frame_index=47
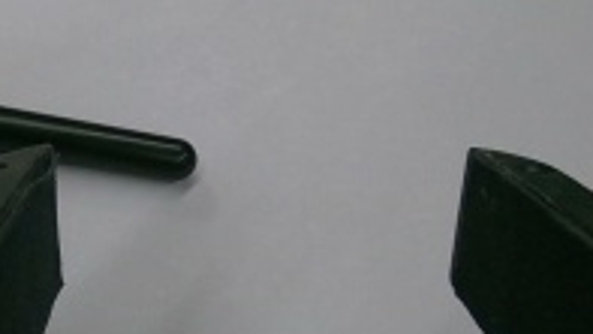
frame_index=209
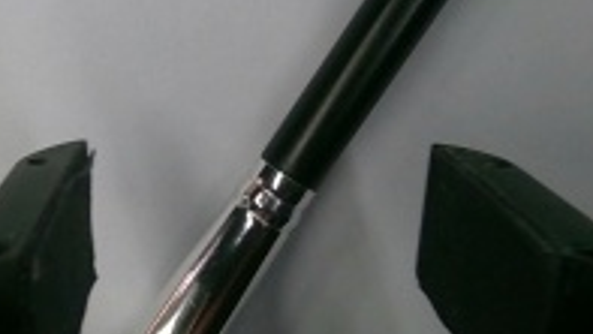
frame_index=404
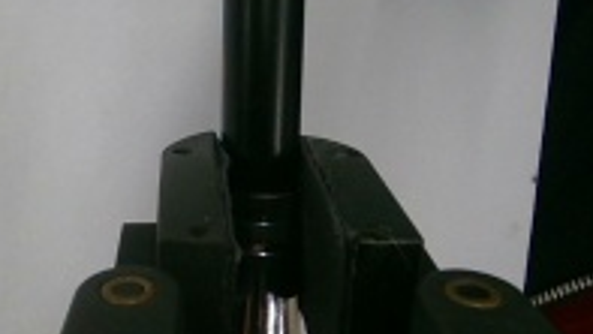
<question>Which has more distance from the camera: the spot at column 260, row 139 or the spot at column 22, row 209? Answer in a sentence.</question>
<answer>The more distant is the spot at column 22, row 209.</answer>
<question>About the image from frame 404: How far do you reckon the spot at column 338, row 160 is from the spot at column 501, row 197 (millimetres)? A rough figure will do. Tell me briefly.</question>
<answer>Just about 161 mm.</answer>
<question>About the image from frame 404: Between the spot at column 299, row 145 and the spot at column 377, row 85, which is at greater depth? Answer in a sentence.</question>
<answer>The farther one is the spot at column 377, row 85.</answer>
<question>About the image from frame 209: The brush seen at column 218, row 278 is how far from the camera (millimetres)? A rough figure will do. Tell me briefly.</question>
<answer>Roughly 121 mm.</answer>
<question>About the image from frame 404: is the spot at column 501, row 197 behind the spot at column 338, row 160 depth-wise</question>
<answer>Yes</answer>
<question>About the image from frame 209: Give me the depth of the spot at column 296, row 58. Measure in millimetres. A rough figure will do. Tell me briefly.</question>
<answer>Somewhere near 127 mm.</answer>
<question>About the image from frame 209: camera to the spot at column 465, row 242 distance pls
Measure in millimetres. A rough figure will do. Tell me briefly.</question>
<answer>Approximately 92 mm.</answer>
